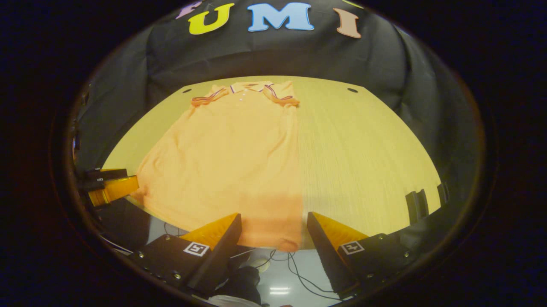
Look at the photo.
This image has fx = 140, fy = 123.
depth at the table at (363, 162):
0.227 metres
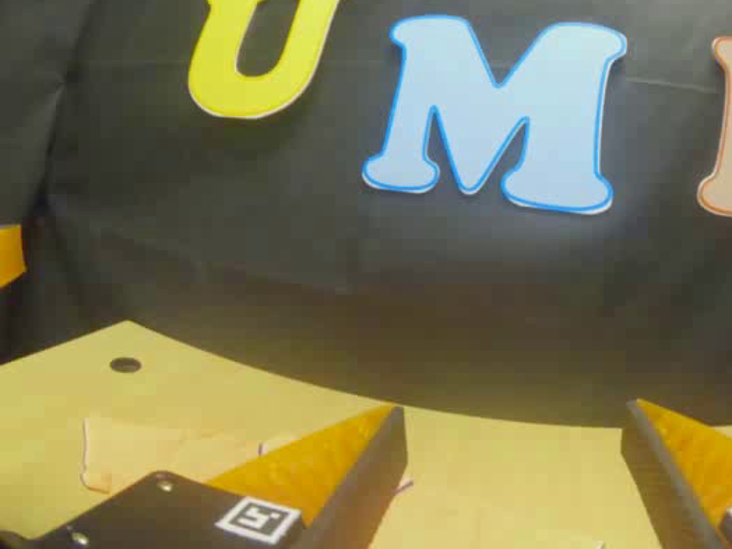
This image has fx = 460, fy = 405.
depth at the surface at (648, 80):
0.475 metres
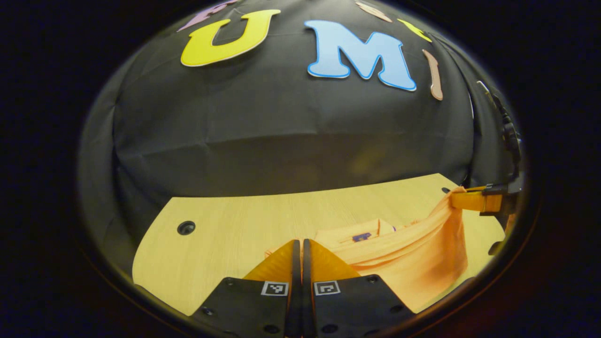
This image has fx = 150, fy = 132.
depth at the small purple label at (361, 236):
0.263 metres
